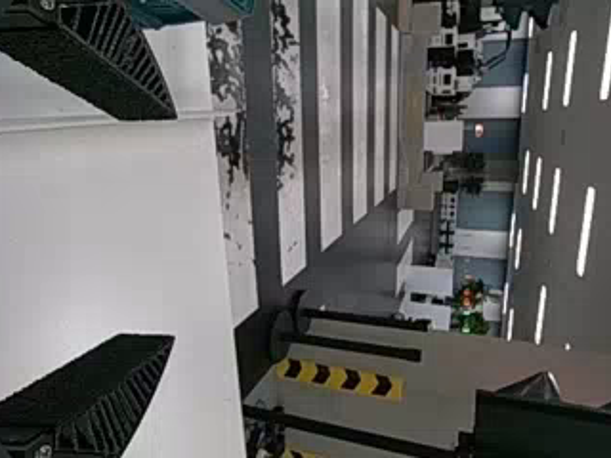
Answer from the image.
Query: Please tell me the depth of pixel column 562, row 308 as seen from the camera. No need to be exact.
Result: ~6.5 m
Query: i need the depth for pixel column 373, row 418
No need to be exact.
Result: ~2.5 m
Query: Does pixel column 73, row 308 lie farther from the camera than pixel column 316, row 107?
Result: no
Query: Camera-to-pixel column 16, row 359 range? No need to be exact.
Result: ~0.4 m
